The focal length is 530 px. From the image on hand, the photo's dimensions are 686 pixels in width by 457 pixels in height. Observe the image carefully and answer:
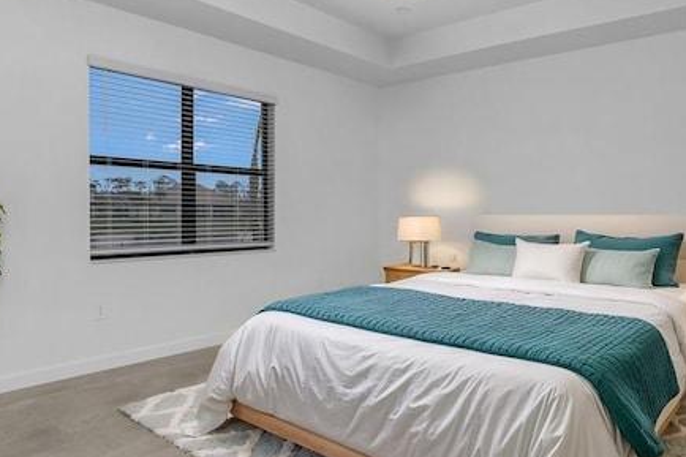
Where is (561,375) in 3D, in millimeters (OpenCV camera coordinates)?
(731, 489, 1737)

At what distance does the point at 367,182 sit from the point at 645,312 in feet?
11.4

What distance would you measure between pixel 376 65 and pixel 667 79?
8.04ft

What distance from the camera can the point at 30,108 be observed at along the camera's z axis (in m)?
3.35

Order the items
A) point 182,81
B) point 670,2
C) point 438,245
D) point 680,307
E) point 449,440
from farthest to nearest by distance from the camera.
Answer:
point 438,245 → point 182,81 → point 670,2 → point 680,307 → point 449,440

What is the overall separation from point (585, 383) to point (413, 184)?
3.91 metres

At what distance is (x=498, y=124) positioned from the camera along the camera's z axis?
4.87m

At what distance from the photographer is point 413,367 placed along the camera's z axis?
2007 millimetres

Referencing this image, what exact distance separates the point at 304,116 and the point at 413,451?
366cm

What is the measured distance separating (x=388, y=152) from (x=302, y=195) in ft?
4.06

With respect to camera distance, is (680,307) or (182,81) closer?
(680,307)

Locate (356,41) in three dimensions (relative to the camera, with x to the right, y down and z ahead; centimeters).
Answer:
(13, -168, 468)

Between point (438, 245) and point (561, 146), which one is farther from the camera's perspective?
point (438, 245)

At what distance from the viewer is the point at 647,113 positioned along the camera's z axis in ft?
13.2

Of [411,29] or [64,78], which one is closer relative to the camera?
[64,78]

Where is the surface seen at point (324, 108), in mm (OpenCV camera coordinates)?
(-175, -1199, 5208)

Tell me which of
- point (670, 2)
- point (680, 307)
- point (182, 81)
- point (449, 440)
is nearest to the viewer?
point (449, 440)

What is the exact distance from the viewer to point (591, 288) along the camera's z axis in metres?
3.31

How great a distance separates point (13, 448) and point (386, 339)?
1.85 metres

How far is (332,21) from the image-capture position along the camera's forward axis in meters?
4.44

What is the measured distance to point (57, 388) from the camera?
11.1 ft

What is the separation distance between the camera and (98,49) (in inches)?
143

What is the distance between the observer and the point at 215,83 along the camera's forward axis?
14.1ft
